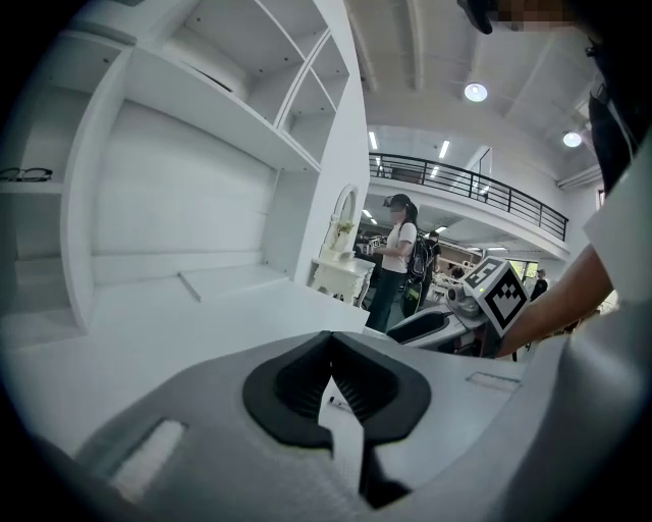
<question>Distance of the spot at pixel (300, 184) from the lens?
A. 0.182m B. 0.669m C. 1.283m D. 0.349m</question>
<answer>B</answer>
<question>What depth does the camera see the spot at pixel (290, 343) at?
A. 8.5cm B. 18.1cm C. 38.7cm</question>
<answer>A</answer>
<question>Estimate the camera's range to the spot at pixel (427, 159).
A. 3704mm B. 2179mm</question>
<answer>A</answer>
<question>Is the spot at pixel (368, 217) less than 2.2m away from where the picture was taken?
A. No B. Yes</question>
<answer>A</answer>
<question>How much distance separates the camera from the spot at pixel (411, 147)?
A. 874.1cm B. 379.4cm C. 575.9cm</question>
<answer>B</answer>
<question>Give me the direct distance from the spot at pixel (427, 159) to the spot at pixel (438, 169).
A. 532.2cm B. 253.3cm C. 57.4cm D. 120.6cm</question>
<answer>C</answer>
